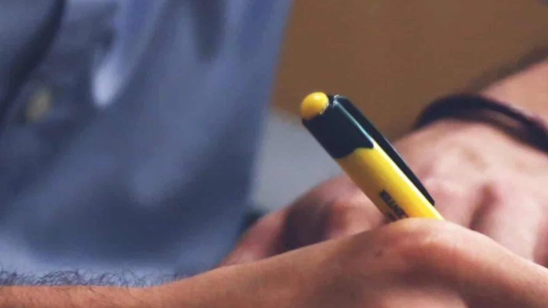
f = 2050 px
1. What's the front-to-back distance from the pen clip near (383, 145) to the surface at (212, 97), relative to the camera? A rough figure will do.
Around 377 millimeters, I think.
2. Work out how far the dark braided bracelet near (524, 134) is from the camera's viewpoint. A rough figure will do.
The camera is 805 millimeters from the dark braided bracelet near (524, 134).
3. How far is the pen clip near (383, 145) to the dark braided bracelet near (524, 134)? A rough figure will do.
Around 218 millimeters.
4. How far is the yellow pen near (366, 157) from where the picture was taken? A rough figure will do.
Roughly 589 millimeters.
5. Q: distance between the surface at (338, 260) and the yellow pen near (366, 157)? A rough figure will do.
I get 39 millimeters.
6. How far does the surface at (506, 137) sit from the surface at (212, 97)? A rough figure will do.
approx 223 millimeters
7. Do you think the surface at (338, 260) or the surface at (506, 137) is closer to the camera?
The surface at (338, 260) is closer.
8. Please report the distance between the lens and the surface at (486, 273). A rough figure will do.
Roughly 559 millimeters from the viewpoint.
